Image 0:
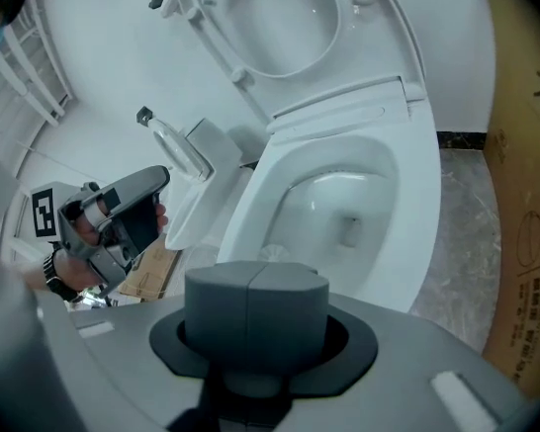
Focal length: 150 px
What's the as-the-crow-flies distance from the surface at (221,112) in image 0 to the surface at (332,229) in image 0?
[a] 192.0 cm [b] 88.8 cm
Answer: b
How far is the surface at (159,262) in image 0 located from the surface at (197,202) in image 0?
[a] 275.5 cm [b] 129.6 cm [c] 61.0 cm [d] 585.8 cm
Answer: b
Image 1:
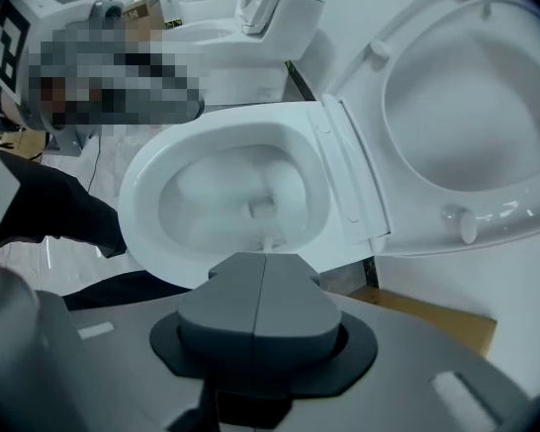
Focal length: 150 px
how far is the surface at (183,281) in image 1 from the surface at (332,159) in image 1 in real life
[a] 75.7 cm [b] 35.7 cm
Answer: b
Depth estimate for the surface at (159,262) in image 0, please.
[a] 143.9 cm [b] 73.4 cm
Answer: a
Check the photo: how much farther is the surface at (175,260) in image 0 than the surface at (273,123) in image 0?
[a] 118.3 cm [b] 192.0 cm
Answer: a
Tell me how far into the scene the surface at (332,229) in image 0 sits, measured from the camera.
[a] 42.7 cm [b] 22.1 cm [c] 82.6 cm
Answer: a
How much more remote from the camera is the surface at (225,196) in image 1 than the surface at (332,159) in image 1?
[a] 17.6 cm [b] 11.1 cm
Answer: a
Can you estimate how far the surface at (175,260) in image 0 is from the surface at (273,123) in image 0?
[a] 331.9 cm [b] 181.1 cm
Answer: b
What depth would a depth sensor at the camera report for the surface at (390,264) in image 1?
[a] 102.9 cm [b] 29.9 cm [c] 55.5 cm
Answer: c
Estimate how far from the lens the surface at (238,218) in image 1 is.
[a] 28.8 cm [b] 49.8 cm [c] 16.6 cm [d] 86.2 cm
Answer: b
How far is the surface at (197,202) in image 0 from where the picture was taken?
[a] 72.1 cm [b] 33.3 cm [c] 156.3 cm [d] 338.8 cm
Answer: a
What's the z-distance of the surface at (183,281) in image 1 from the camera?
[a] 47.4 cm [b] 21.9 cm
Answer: b
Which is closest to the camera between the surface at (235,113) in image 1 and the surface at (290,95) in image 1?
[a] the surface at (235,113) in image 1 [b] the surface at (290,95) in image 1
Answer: a
